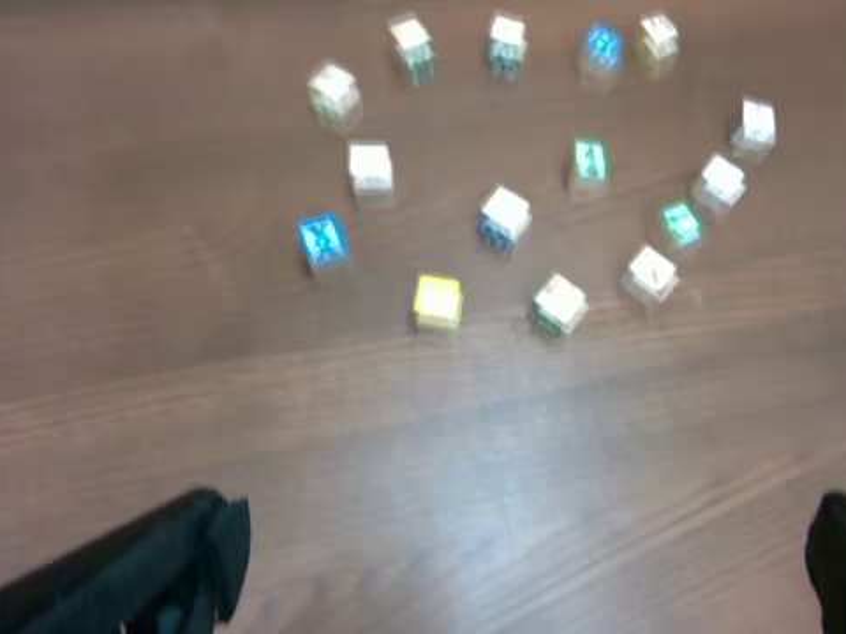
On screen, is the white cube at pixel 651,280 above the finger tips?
Yes.
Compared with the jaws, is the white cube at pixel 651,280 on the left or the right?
Easy: right.
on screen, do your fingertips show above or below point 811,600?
In the photo, the fingertips are above point 811,600.
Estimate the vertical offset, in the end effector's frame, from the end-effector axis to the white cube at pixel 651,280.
It's 10.0 cm down.
